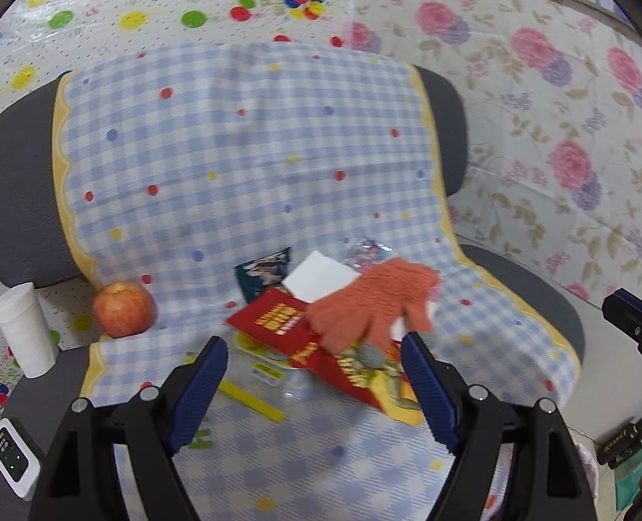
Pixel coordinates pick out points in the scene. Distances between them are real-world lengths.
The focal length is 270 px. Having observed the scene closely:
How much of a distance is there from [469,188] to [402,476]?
622 millimetres

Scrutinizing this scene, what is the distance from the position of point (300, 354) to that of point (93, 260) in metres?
0.271

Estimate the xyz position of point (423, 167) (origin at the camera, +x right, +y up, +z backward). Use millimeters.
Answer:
(178, 162, -423)

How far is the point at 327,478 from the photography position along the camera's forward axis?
0.454 feet

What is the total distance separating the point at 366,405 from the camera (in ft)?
0.633

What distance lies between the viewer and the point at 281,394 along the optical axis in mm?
200

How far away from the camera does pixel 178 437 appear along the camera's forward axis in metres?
0.057

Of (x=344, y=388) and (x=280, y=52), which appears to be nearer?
(x=344, y=388)

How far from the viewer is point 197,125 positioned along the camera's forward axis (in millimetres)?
249

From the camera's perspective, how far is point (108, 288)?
253mm

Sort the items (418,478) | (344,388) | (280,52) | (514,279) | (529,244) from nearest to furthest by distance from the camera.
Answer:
(418,478) < (344,388) < (280,52) < (514,279) < (529,244)

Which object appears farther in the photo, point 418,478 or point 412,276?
point 412,276

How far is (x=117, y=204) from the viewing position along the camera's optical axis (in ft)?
0.763

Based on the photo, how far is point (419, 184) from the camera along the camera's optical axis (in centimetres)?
42.7

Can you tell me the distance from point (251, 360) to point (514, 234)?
623 mm

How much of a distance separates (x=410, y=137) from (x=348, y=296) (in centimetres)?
29.8

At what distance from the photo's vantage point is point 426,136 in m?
0.411

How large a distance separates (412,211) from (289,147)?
0.759ft

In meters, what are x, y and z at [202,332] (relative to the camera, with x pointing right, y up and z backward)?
(-0.130, -0.079, -0.268)

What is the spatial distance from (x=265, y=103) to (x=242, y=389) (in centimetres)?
32.1

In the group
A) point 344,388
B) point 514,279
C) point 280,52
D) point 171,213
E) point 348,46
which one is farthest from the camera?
point 348,46

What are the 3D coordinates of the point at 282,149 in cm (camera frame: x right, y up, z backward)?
(-4.8, 14.2, -32.0)

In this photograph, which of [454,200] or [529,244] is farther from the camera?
[454,200]
